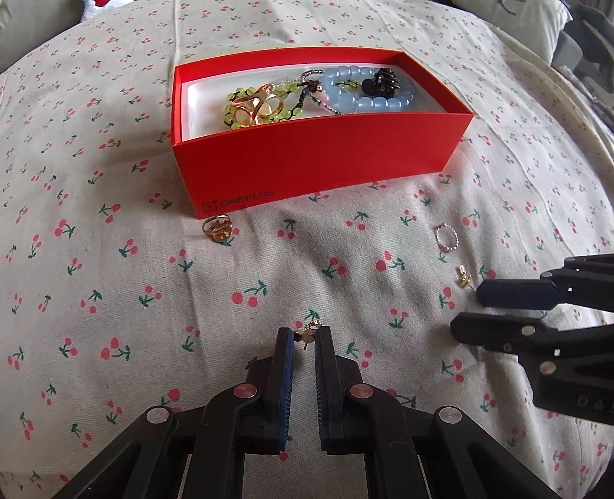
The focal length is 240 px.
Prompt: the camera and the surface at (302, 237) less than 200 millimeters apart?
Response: yes

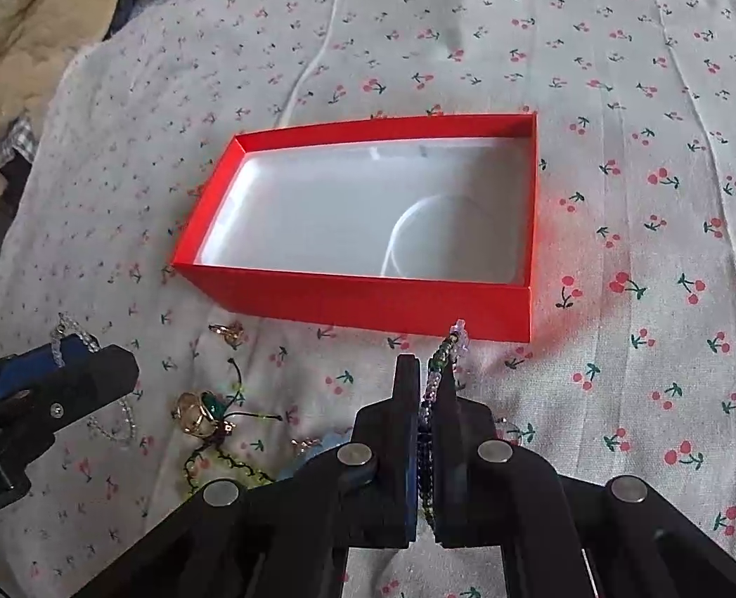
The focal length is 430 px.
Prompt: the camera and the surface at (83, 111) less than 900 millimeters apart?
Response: yes

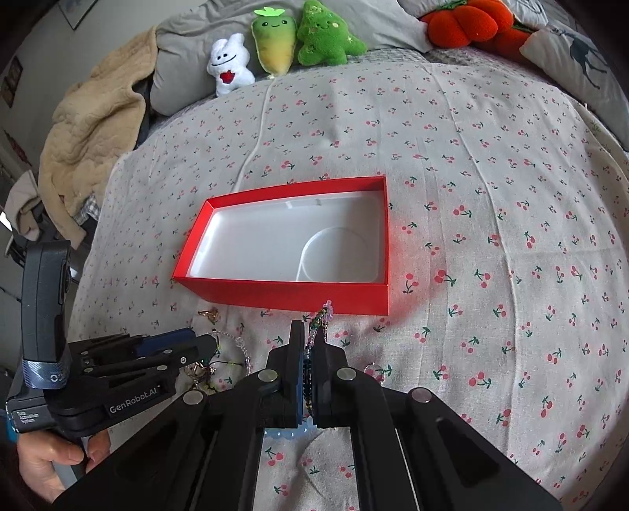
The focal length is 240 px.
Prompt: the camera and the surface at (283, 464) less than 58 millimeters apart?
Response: no

